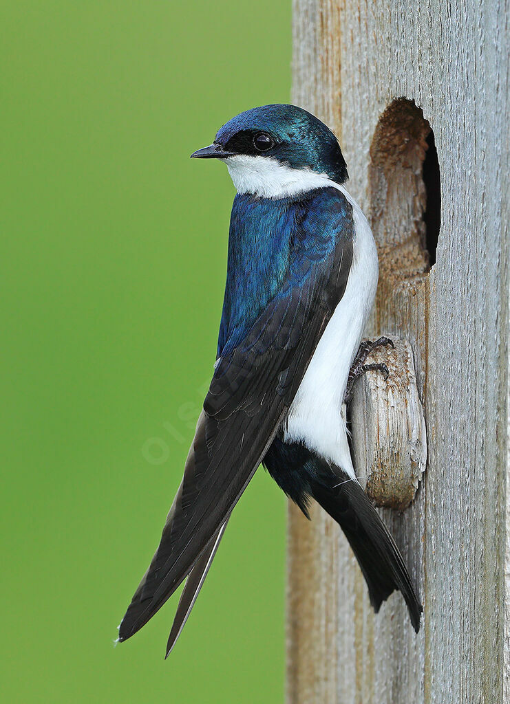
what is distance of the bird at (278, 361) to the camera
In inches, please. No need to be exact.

Depth: 13 in.

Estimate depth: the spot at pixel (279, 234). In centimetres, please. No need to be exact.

35 cm from the camera.

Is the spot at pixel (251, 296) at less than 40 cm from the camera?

Yes.

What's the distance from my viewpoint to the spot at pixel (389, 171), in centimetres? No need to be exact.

About 37 cm from the camera.

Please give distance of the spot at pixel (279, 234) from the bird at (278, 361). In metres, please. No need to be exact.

Close to 0.03 m.

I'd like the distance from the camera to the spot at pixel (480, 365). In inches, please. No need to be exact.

About 12 in from the camera.

